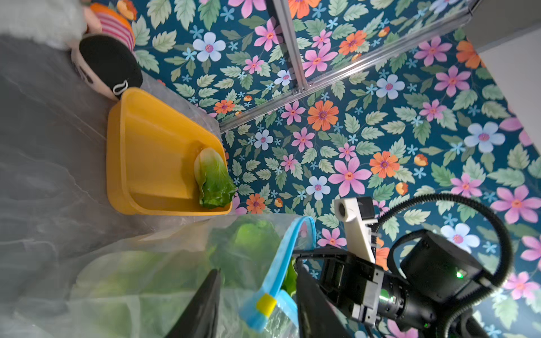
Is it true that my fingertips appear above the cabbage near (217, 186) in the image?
no
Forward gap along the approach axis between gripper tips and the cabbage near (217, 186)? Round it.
~15 inches
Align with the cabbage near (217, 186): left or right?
left
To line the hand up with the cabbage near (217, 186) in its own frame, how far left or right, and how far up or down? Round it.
left: 5 inches / down: 7 inches
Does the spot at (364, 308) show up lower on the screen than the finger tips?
yes
